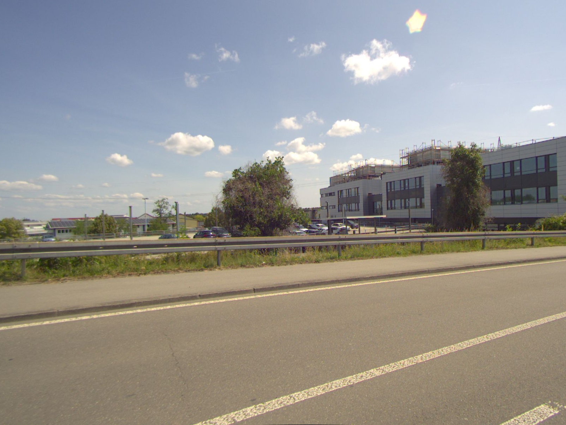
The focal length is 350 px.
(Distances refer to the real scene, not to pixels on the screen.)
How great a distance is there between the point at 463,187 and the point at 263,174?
11645 mm

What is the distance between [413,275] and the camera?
8.24 meters

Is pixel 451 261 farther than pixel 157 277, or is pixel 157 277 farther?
pixel 451 261

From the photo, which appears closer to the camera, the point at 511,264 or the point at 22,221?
the point at 511,264

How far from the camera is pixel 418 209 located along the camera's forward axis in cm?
7400

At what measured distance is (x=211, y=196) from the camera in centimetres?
1379

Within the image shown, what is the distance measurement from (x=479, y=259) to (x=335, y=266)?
4.96m

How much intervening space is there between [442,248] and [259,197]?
752 centimetres

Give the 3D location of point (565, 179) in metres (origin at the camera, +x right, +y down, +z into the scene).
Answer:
(38.37, -4.36, 44.85)

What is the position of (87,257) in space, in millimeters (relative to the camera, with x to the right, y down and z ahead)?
(-4491, 1001, 8369)

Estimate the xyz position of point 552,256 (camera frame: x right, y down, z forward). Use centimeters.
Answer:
(964, 153, 1181)

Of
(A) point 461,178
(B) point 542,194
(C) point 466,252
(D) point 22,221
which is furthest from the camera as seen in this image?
(D) point 22,221

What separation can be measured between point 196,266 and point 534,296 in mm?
7227

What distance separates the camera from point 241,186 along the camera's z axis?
12.9 meters

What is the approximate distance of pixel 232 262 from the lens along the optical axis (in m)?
9.52

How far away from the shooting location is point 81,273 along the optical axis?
7.73m

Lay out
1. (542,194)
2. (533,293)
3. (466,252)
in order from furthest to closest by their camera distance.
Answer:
(542,194) > (466,252) > (533,293)

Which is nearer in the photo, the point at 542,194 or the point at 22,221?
the point at 542,194

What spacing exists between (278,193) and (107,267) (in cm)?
688

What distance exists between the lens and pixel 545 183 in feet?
156

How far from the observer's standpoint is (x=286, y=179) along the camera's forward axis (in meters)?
14.8

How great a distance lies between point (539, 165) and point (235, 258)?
181 ft

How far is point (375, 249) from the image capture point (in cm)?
1236
